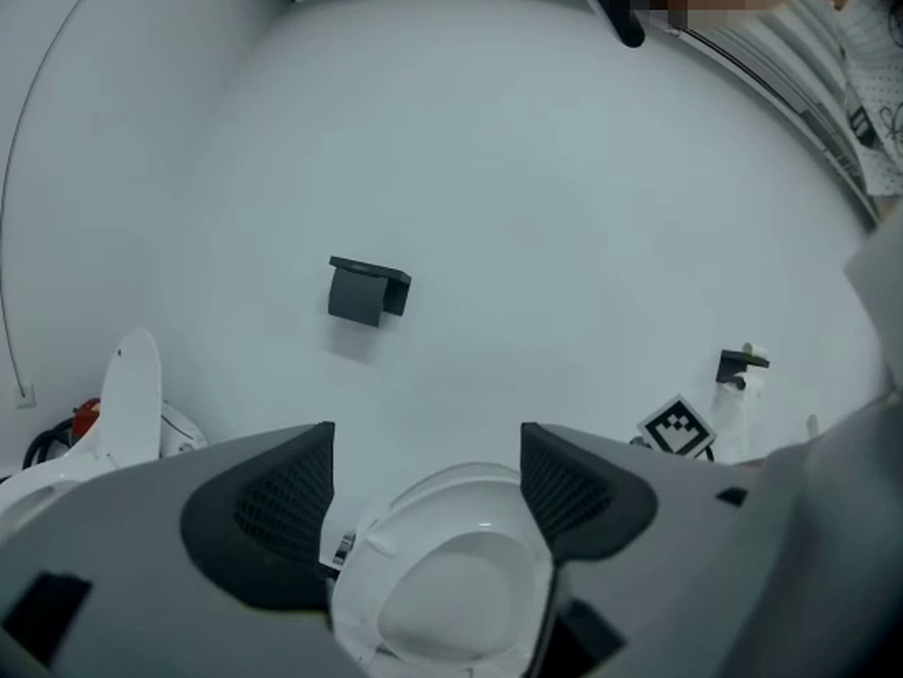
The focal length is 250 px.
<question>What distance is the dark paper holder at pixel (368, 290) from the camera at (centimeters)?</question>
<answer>The dark paper holder at pixel (368, 290) sits about 52.0 cm away.</answer>
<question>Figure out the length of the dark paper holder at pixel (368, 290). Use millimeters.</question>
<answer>Estimated 181 mm.</answer>
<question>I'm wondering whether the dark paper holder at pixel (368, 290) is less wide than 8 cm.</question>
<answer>no</answer>
